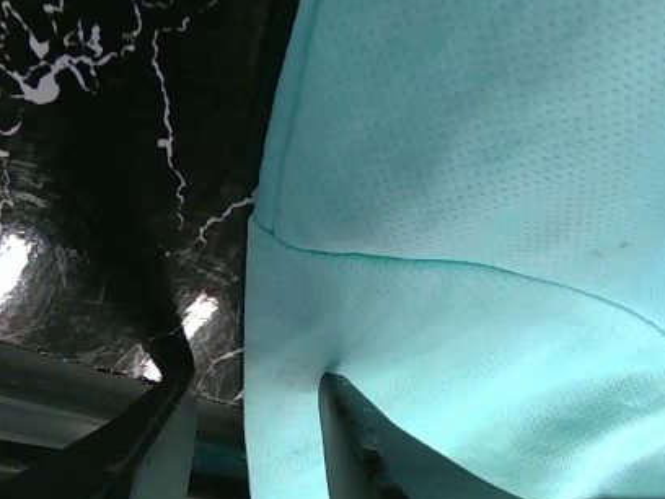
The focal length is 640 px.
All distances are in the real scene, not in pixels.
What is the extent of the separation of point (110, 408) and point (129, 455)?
0.215 ft

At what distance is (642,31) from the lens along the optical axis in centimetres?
10.8

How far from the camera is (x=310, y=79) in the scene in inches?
4.04

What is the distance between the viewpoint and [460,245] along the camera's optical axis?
0.132m

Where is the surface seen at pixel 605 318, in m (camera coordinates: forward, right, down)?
(0.158, 0.065, 0.017)

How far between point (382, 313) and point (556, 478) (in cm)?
9.7

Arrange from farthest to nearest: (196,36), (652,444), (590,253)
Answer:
(652,444)
(590,253)
(196,36)

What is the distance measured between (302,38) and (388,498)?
0.067 m

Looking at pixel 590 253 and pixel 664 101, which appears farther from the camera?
pixel 590 253

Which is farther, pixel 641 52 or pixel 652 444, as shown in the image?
pixel 652 444

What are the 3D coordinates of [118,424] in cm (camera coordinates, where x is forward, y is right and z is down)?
(10.0, -3.5, 2.9)

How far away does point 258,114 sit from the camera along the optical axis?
10.5 centimetres

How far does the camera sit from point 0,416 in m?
0.141

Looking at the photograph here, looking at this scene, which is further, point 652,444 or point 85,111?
point 652,444

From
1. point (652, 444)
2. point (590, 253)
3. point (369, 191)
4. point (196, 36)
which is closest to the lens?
point (196, 36)

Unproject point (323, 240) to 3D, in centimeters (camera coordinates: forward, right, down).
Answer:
(12.4, -0.2, -0.2)

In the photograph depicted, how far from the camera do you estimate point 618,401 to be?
7.23 inches

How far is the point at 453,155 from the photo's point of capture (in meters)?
0.117

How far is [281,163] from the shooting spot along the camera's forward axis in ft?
0.367

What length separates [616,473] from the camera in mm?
202

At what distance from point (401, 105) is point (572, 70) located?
0.028m

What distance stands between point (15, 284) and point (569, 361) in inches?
5.26

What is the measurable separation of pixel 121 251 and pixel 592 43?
8.7cm
